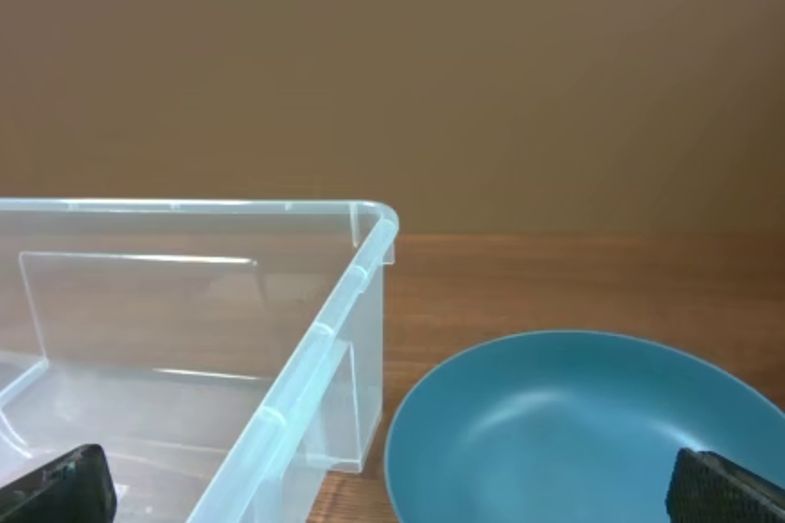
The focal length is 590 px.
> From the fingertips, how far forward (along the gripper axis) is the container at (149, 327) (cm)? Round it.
29 centimetres
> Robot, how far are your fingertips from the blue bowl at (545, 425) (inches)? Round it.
11 inches
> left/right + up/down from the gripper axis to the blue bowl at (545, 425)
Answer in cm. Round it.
Right 8 centimetres and down 17 centimetres
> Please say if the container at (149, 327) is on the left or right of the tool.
Left
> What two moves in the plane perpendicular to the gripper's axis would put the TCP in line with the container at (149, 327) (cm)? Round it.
Left 19 centimetres and down 15 centimetres
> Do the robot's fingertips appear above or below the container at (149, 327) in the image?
Below
